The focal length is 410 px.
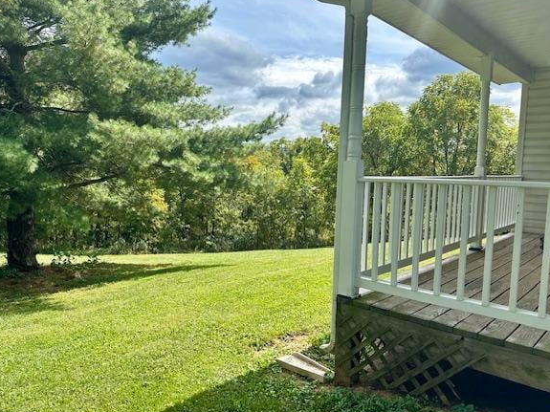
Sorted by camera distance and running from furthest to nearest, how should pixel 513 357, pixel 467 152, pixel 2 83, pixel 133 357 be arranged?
pixel 467 152 → pixel 2 83 → pixel 133 357 → pixel 513 357

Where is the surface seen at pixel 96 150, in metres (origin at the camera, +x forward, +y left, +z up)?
(6.85, 3.02, 0.93)

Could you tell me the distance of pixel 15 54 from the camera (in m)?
7.17

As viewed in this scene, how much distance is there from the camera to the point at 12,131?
6201 millimetres

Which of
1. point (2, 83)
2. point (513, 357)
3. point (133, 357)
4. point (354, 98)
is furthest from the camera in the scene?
point (2, 83)

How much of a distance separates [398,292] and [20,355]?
11.5ft

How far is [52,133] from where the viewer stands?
20.9ft

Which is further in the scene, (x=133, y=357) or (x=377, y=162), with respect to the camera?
(x=377, y=162)

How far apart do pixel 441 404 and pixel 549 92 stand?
5.08 meters

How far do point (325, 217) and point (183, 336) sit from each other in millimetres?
18550

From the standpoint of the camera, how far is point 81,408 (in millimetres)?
2787

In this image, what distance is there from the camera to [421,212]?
2.80m

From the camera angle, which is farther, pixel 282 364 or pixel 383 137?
pixel 383 137

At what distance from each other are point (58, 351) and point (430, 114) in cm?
1875

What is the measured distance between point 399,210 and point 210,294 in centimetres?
348

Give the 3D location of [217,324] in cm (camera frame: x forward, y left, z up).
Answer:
(428, 60, -125)

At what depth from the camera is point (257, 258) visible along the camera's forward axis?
948 centimetres

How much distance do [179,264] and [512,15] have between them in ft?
25.7

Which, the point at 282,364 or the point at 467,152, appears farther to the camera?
the point at 467,152

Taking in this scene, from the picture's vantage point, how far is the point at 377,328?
9.03ft

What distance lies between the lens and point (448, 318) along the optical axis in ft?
8.47

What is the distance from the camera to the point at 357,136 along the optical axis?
9.63 ft

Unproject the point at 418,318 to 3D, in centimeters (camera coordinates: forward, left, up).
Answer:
(258, -90, -71)
